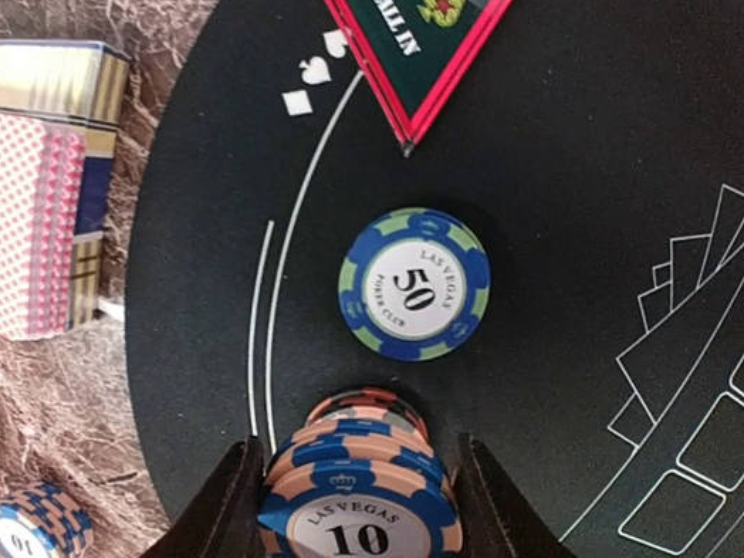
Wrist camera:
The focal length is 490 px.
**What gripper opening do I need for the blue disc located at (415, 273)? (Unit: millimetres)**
39 millimetres wide.

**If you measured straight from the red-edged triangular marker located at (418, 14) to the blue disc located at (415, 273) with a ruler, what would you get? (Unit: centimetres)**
Roughly 7.3 centimetres.

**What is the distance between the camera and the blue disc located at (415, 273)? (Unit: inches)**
Somewhere near 4.9 inches.

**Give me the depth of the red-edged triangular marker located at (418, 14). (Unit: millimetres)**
The red-edged triangular marker located at (418, 14) sits about 131 millimetres away.

